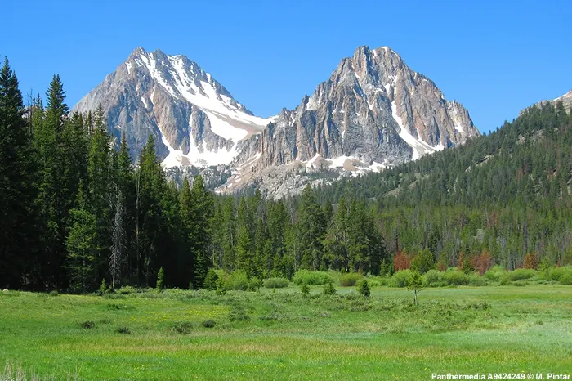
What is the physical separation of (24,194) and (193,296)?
19.4m

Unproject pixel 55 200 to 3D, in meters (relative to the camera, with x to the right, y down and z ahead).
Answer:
(-23.92, 1.06, 58.12)

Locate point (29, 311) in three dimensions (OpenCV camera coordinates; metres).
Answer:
(-17.12, 8.08, 37.22)

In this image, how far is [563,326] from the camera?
37.8 m

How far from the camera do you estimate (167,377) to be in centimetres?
2027

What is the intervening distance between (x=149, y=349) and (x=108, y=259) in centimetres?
3865

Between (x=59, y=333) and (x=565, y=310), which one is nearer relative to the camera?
(x=59, y=333)

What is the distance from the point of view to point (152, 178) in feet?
254

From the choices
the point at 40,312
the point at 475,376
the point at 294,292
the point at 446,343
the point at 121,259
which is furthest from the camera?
the point at 294,292

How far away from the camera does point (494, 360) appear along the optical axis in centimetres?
2386

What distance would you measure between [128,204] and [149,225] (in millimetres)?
3918

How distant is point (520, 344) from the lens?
2970 centimetres

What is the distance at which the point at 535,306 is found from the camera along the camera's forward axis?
55.1 metres

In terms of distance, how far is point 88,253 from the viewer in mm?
55812

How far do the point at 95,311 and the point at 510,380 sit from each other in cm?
3178

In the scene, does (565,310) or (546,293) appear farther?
(546,293)

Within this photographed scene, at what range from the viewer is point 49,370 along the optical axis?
65.5 feet

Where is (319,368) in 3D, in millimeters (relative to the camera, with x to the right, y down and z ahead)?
(1338, 7185, 22594)

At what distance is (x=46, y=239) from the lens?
55.1 m

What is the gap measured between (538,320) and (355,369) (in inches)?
982

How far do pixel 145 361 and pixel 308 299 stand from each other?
125ft

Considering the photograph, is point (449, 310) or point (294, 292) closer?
point (449, 310)

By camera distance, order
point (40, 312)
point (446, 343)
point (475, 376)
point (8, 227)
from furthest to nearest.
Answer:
point (8, 227) > point (40, 312) > point (446, 343) > point (475, 376)
